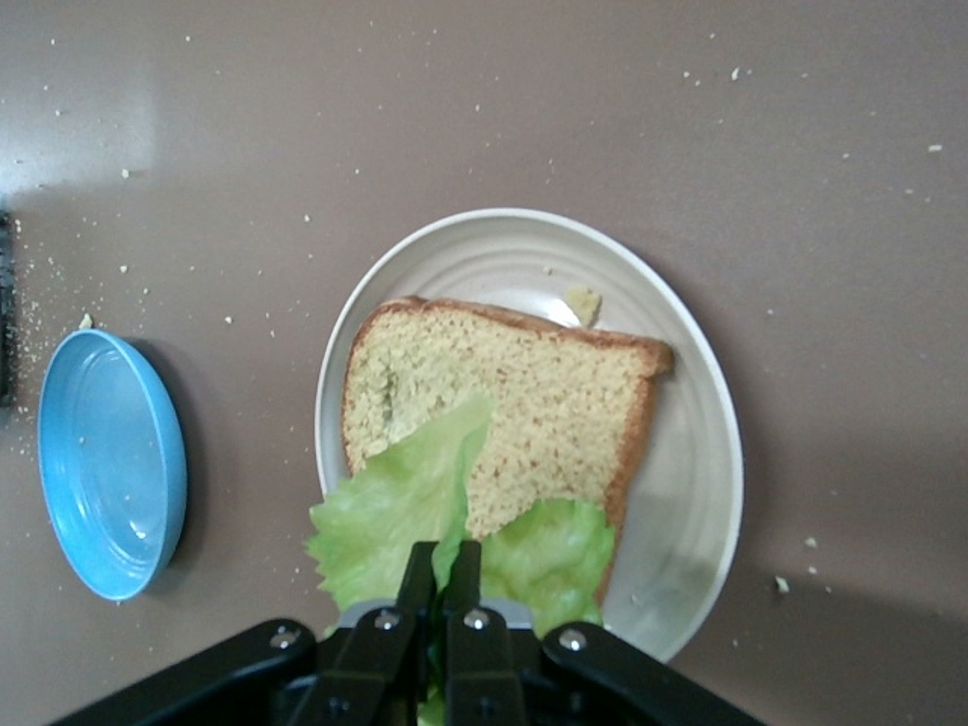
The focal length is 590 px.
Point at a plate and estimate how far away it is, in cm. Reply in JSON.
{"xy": [109, 434], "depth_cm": 45.8}
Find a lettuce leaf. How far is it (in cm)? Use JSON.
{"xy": [404, 499], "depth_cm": 17.0}
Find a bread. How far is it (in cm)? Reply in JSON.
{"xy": [572, 389], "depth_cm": 22.0}
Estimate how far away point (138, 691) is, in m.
0.10
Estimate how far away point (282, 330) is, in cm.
34.5
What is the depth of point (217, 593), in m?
0.40
